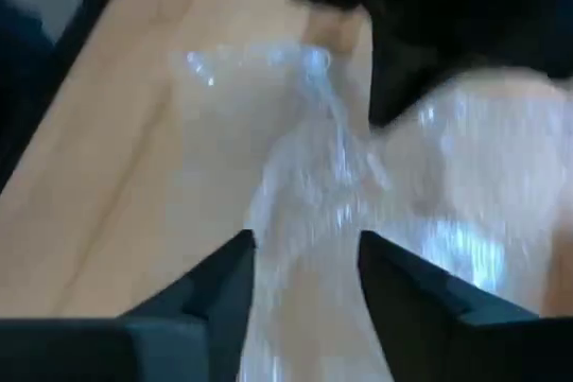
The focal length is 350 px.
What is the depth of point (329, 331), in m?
0.219
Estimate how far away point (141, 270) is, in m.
0.215
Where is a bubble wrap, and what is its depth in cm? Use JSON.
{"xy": [450, 181], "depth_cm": 24.1}
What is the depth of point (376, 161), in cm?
23.9
